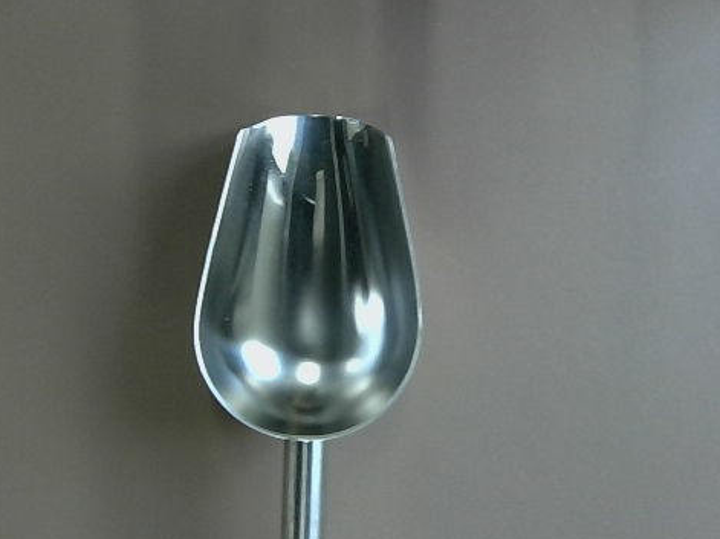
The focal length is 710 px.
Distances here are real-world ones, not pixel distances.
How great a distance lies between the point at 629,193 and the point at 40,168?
0.282m

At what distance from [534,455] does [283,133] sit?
7.70 inches

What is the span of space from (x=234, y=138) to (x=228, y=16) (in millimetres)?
58

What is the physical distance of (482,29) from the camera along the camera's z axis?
13.16 inches

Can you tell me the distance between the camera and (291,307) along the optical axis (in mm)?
306

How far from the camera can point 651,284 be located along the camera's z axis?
345mm

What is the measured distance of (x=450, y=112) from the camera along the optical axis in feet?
1.104

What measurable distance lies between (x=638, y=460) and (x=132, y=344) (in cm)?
25.2

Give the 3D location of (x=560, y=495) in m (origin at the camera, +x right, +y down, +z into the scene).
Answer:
(0.097, 0.110, 0.351)

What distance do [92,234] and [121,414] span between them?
8.9 cm

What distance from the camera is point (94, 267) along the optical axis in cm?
33.6

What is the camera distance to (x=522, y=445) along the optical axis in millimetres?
349

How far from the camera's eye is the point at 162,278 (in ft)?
1.107

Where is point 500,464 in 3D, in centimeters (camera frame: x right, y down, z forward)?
(6.8, 9.5, 34.9)

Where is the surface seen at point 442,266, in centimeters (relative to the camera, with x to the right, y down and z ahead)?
(4.0, -0.2, 34.2)

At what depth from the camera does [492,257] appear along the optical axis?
342mm

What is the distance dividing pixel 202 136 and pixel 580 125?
7.09 inches

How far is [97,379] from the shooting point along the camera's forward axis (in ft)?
1.114
